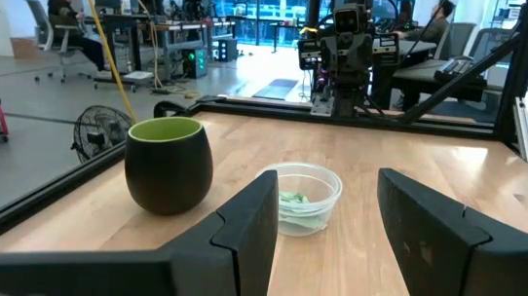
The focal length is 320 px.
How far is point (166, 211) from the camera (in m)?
0.38
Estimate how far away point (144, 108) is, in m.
3.66
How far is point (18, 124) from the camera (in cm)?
294.1
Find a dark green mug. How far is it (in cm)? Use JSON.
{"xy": [168, 145], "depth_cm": 35.1}
